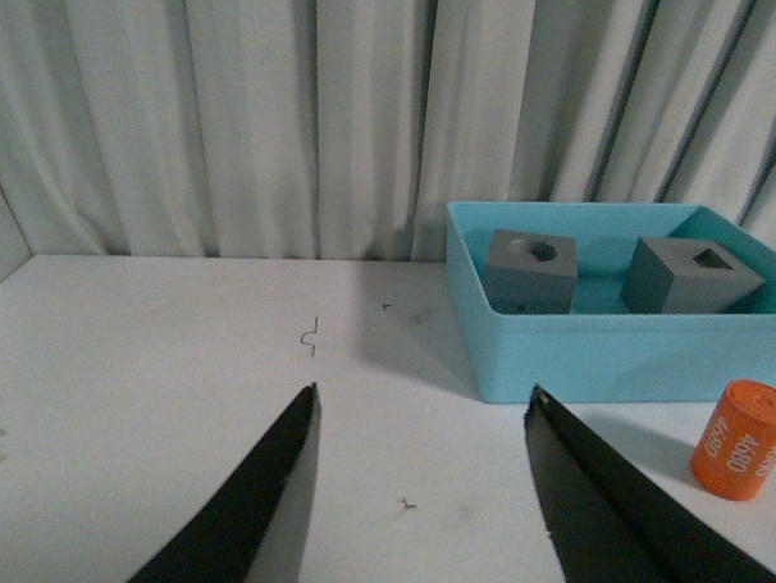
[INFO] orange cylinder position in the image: 736,441
